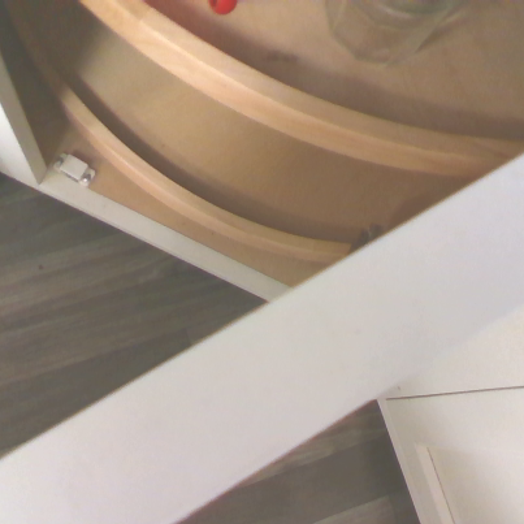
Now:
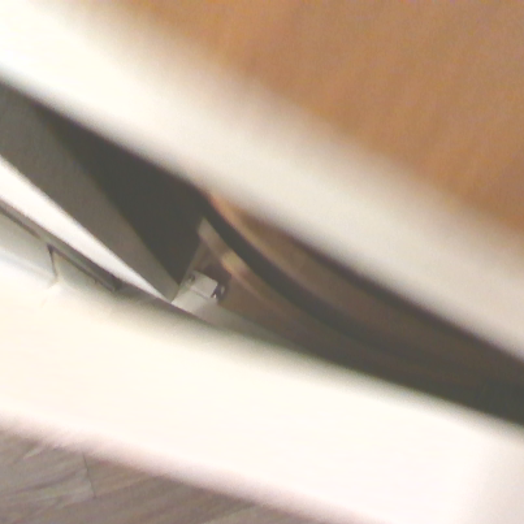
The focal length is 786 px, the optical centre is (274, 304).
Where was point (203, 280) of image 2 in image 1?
[72, 161]
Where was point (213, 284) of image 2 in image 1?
[83, 165]
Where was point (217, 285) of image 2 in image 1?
[87, 167]
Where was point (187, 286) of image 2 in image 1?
[56, 169]
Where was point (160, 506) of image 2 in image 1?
[32, 407]
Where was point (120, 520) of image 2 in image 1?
out of view
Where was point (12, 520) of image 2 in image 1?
out of view
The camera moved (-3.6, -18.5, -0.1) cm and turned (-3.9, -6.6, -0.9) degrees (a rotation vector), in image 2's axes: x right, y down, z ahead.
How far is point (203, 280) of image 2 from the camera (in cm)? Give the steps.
Match in image 1: (72, 161)
Lens distortion: small
Corrected for the turn = (72, 161) rotated by (3.9, 6.6, 0.9) degrees = (167, 106)
Disparity in y = 106 - 280 = -174 px
Pixels from centre = 106 - 304 = -198 px
Depth = (focal length * move down - pixels from centre * move ahead) / disparity = (786 * (-18.5) - (-198) * (-0.1)) / (-174) = (-14541 - 19.8) / (-174) = -14560.8 / (-174) = 83.7 cm
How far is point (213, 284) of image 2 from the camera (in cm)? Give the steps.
Match in image 1: (83, 165)
Lens distortion: small
Corrected for the turn = (83, 165) rotated by (3.9, 6.6, 0.9) degrees = (177, 110)
Disparity in y = 110 - 284 = -174 px
Pixels from centre = 110 - 304 = -194 px
Depth = (focal length * move down - pixels from centre * move ahead) / disparity = (786 * (-18.5) - (-194) * (-0.1)) / (-174) = (-14541 - 19.4) / (-174) = -14560.4 / (-174) = 83.7 cm
